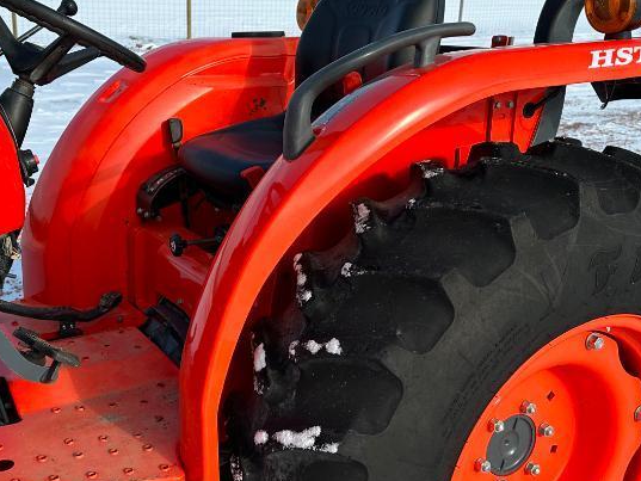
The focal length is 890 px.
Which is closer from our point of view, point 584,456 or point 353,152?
point 353,152

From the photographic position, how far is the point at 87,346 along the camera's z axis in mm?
2055

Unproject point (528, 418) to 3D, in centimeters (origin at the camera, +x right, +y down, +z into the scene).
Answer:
(41, 35, 181)

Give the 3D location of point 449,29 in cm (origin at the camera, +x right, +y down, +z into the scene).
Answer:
(23, -39, 167)

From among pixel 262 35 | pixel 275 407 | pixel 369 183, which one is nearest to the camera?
pixel 275 407

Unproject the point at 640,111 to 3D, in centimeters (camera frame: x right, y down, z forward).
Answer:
(297, -121, 871)

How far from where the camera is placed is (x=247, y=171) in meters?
2.14

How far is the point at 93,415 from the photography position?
69.6 inches

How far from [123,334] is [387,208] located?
88 cm

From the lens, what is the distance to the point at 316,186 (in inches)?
59.9

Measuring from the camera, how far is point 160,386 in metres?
1.90

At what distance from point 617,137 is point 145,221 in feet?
18.3

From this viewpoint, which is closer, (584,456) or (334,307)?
(334,307)

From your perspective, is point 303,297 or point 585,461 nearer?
point 303,297

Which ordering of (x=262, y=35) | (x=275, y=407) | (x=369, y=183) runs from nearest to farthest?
(x=275, y=407)
(x=369, y=183)
(x=262, y=35)

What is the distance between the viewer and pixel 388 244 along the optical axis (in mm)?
1511

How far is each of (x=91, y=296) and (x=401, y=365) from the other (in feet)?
4.19

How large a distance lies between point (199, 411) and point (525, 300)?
22.9 inches

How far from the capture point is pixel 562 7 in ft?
6.46

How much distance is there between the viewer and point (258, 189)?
1.60 meters

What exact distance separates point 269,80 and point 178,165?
0.48m

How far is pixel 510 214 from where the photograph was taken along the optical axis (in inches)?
60.4

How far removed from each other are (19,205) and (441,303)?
30.0 inches
